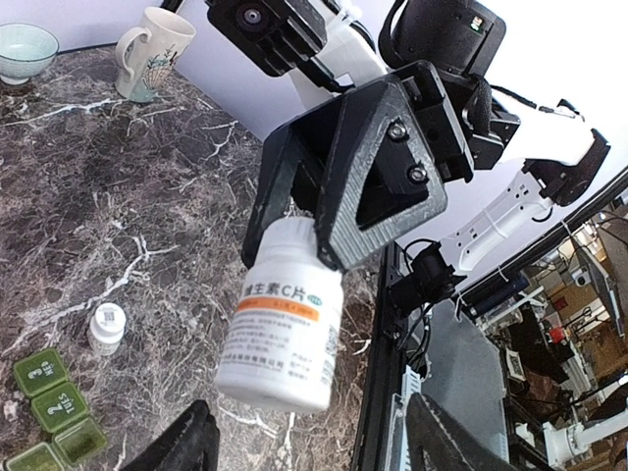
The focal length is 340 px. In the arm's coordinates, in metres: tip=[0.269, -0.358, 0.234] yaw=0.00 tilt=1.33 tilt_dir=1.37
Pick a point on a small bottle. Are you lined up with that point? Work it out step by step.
Small bottle: pixel (278, 358)
Going straight down, the gripper lands at: (140, 464)
Error right in the image ≈ -0.023 m (measured parallel to the ground, though from here the point appears right of the landing spot)
Error up in the image ≈ 0.007 m
Image right, in the arm's axes = (cos(yaw), sin(yaw)) = (cos(0.00), sin(0.00)) = (1.000, 0.000)
Image up, in the arm's axes = (-sin(yaw), cos(yaw)) = (0.000, 1.000)
Move = error right * image right + error up * image up = -0.023 * (1.000, 0.000) + 0.007 * (0.000, 1.000) = (-0.023, 0.007) m
Target = tip + move = (0.269, -0.358) + (-0.023, 0.007) = (0.246, -0.351) m
Distance to move = sqrt((-0.023)^2 + 0.007^2) = 0.024 m
Lined up (within 0.02 m)? 0.024 >= 0.02, so no
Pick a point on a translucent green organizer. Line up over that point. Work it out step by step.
Translucent green organizer: pixel (40, 372)
Going straight down, the gripper lands at: (140, 464)
Error right in the image ≈ -0.098 m
Error up in the image ≈ 0.036 m
Image right, in the arm's axes = (cos(yaw), sin(yaw)) = (cos(0.00), sin(0.00)) = (1.000, 0.000)
Image up, in the arm's axes = (-sin(yaw), cos(yaw)) = (0.000, 1.000)
Move = error right * image right + error up * image up = -0.098 * (1.000, 0.000) + 0.036 * (0.000, 1.000) = (-0.098, 0.036) m
Target = tip + move = (0.269, -0.358) + (-0.098, 0.036) = (0.171, -0.322) m
Distance to move = sqrt((-0.098)^2 + 0.036^2) = 0.104 m
Already lined up (within 0.02 m)? 0.104 >= 0.02, so no
